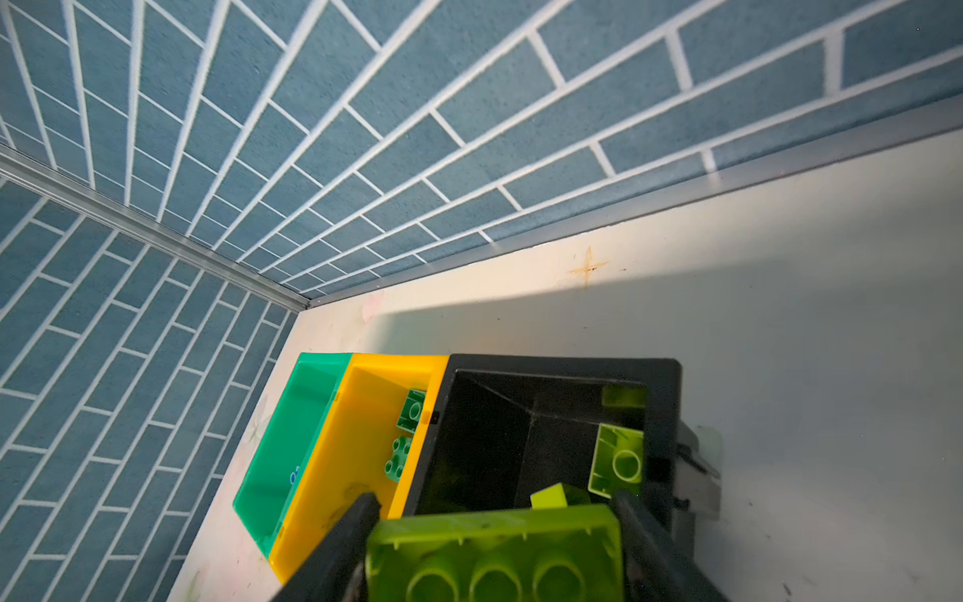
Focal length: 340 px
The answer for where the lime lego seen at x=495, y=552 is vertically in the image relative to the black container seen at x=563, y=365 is down.
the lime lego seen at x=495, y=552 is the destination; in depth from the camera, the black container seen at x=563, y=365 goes closer
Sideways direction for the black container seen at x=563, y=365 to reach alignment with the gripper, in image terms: left.
